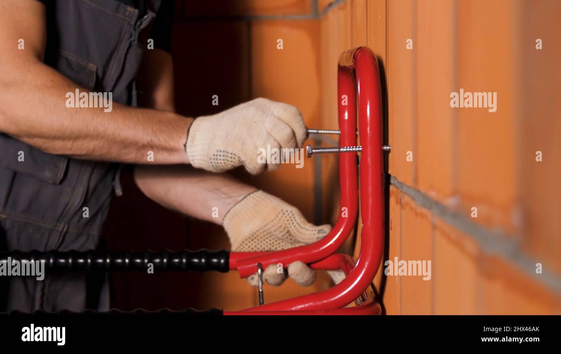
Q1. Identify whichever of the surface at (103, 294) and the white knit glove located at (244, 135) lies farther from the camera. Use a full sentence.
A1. From the camera's viewpoint, the farther of the surface at (103, 294) and the white knit glove located at (244, 135) is the surface at (103, 294).

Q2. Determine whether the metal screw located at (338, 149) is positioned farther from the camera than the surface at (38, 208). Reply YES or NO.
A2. NO

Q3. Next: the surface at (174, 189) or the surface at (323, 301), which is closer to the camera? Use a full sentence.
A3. The nearer to the camera, of the surface at (174, 189) and the surface at (323, 301), is the surface at (323, 301).

